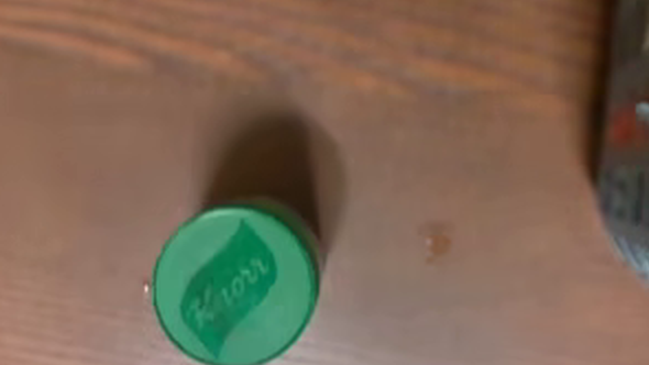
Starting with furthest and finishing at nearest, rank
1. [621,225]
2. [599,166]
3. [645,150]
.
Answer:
1. [599,166]
2. [621,225]
3. [645,150]

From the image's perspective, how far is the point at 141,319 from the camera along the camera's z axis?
37.0cm

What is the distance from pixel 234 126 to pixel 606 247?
0.20m

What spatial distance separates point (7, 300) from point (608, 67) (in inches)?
13.02

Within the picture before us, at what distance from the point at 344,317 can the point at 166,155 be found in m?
0.12

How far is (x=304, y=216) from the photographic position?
368 millimetres

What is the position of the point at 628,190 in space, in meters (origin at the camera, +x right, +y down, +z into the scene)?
(0.126, 0.003, 0.289)

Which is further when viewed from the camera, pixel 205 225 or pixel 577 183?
pixel 577 183

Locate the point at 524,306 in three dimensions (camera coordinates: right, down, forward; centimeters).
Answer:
(10.5, 6.5, 36.6)

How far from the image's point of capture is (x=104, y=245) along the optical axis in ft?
1.21

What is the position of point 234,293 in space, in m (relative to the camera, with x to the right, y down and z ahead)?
(-0.036, 0.045, 0.286)

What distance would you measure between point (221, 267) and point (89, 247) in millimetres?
116

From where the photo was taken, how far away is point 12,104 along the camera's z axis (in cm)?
37.0

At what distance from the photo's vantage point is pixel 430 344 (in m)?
0.37

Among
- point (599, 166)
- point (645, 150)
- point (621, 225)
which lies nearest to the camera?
point (645, 150)

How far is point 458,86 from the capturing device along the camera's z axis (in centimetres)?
36.4

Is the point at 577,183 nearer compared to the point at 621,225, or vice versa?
the point at 621,225

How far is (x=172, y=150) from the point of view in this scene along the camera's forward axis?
0.37 meters

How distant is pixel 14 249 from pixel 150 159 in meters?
0.08

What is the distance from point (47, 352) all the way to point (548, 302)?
0.857 ft

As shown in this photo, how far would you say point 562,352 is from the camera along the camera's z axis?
36.6 cm

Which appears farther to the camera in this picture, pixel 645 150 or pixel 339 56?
pixel 339 56

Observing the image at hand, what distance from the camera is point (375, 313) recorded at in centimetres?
36.8
